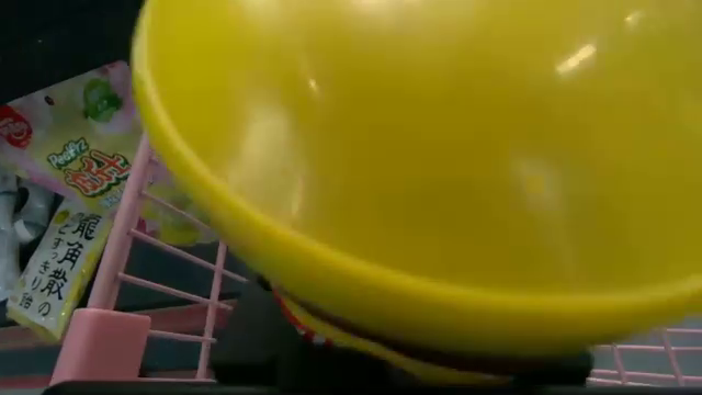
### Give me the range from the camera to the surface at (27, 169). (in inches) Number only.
13.0

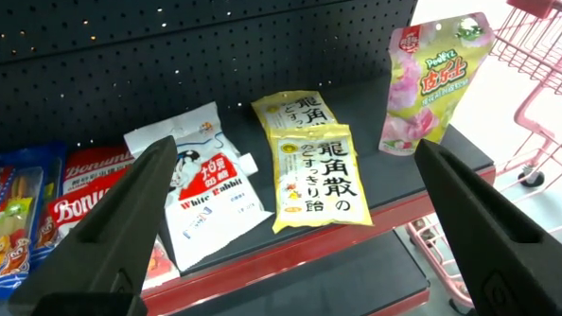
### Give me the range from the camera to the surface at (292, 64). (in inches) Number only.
22.7

